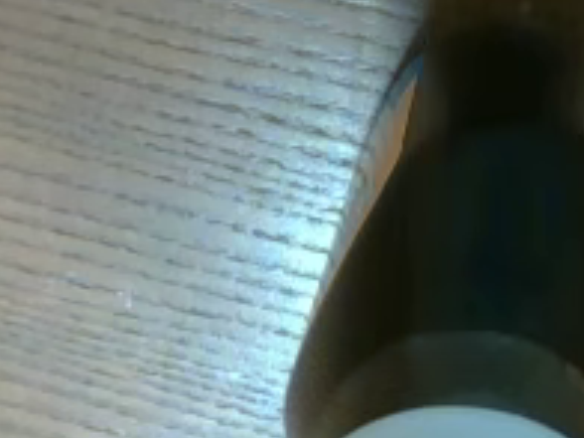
Q1. Tell me how far into the scene point column 189, row 144 sits, measured from the camera. (Unit: meters) A rough figure will do.
A1. Roughly 0.17m

Q2. How far back from the lens is point column 195, row 37, in meters? A rough figure will do.
A2. Roughly 0.16m

Q3. Tell me if point column 204, row 156 is nearer to the camera than 0.2m. Yes or no?
A3. Yes

Q4. Which has more distance from the camera: point column 460, row 49 or point column 278, row 284?
A4. Point column 278, row 284

Q5. At what distance from the camera does point column 147, row 28 appear, in meters? A rough figure will do.
A5. Roughly 0.16m

Q6. Estimate depth: point column 153, row 162. (Unit: meters) A rough figure will do.
A6. Roughly 0.17m

